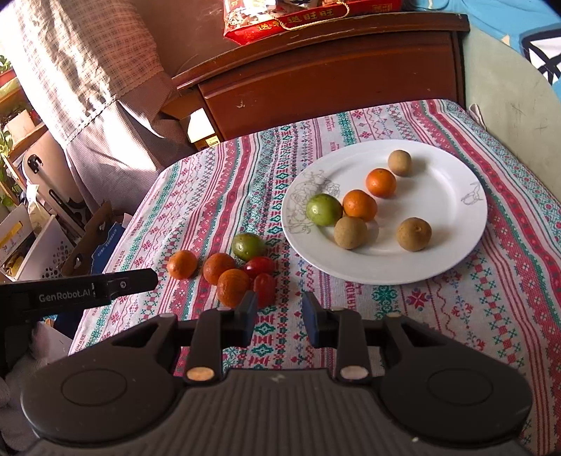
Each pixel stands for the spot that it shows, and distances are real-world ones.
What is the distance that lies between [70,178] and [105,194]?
206 mm

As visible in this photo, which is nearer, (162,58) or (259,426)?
(259,426)

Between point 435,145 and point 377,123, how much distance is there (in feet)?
0.328

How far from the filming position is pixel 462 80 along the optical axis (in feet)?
0.959

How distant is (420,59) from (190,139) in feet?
1.758

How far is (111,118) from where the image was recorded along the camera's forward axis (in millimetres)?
483

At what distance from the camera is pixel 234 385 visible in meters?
0.052

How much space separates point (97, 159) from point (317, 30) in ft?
1.916

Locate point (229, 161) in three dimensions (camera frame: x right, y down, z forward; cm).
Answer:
(-7.8, -12.2, 41.3)

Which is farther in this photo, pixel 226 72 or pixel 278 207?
pixel 226 72

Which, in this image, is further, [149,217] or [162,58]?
[162,58]

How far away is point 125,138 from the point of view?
522 mm

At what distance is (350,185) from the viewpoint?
10.63 inches

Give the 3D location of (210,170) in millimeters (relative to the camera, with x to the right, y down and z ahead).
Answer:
(-112, -109, 419)

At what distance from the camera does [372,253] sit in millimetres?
203

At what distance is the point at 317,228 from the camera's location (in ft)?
0.778

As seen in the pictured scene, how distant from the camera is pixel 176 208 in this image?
37.8 cm

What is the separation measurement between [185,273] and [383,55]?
0.402 metres

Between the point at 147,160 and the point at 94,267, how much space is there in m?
0.284

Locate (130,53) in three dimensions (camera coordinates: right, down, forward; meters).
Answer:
(-0.379, -0.470, 0.473)

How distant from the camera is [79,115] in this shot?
0.445 metres

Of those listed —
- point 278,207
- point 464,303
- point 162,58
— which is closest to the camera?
point 464,303

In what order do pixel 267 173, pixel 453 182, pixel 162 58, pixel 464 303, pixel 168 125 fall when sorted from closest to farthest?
pixel 464 303 → pixel 453 182 → pixel 267 173 → pixel 168 125 → pixel 162 58
